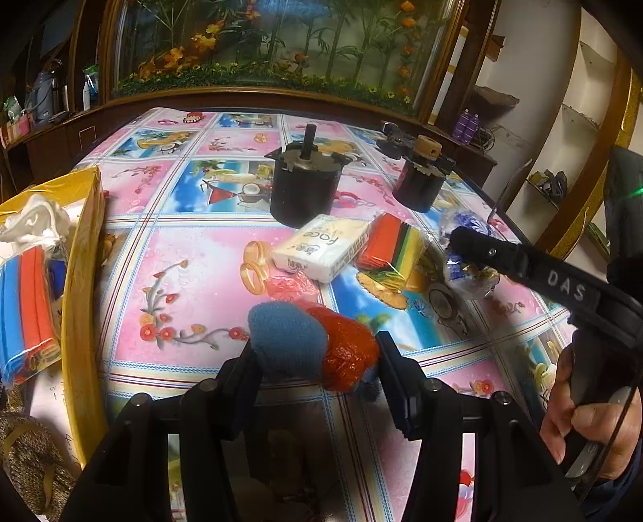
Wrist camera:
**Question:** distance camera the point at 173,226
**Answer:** The depth is 19.2 centimeters.

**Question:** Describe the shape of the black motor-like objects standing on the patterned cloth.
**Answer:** They are roughly cylindrical, with a narrower shaft or knob sticking up from the top.

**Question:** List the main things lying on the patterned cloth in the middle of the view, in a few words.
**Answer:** Black motor-like objects, a white packet, colourful folded cloths, a blue and orange bundle

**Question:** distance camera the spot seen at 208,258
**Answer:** Depth: 17.7 centimeters.

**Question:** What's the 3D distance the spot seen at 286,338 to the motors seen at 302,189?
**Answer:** My estimate is 13.5 centimeters.

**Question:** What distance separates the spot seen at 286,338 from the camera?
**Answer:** 9.6 centimeters.

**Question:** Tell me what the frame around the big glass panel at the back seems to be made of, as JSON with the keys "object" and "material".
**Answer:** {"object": "frame around the glass panel", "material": "wood"}

